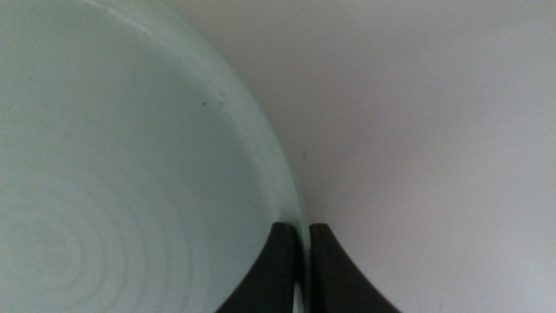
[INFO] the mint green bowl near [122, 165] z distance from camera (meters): 0.126
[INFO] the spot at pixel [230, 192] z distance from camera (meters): 0.126
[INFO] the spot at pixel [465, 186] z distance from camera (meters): 0.122
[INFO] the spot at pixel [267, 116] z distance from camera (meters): 0.121
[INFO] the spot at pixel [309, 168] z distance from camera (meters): 0.124
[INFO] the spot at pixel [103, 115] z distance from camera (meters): 0.122
